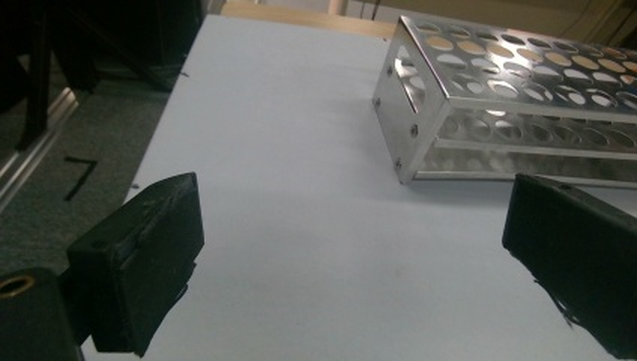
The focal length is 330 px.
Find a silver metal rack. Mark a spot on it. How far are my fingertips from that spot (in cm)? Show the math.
Where the fingertips would meet: pixel (345, 202), depth ≈ 11.4 cm
Silver metal rack: pixel (505, 101), depth ≈ 18.2 cm
Forward = object depth - fingertip depth = 18.2 - 11.4 = 6.8 cm
Right of the fingertips ≈ 9.6 cm
Down from the fingertips ≈ -5.2 cm
Straight-line distance = √(forward² + right² + down²) = √(6.8² + 9.6² + (-5.2)²) = 12.9 cm
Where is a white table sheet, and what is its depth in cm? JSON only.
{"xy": [356, 269], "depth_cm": 17.9}
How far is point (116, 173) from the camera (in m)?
1.022
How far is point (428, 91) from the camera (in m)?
0.196
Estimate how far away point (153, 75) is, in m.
1.267
